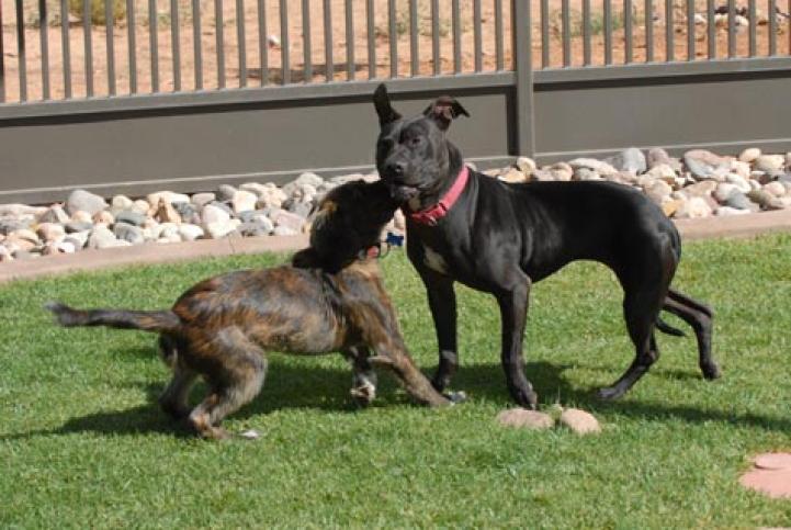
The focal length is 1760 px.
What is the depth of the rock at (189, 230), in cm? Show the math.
Opposite edges: (178, 232), (204, 232)
Real size ~ 18.6 cm
Size in the image = 204 - 178 = 26 px
Depth = focal length * real size / size in the image = 1760 * 18.6 / 26 = 1259.1 cm
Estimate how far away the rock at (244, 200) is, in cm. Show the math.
Opposite edges: (230, 202), (257, 202)
Real size ~ 20.0 cm
Size in the image = 257 - 230 = 27 px
Depth = focal length * real size / size in the image = 1760 * 20.0 / 27 = 1303.7 cm
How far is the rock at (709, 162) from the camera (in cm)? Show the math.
Opposite edges: (683, 164), (731, 164)
Real size ~ 37.2 cm
Size in the image = 731 - 683 = 48 px
Depth = focal length * real size / size in the image = 1760 * 37.2 / 48 = 1364.0 cm
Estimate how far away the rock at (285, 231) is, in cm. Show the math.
Opposite edges: (273, 231), (300, 232)
Real size ~ 19.2 cm
Size in the image = sqrt((300 - 273)**2 + (232 - 231)**2) = 27 px
Depth = focal length * real size / size in the image = 1760 * 19.2 / 27 = 1251.6 cm
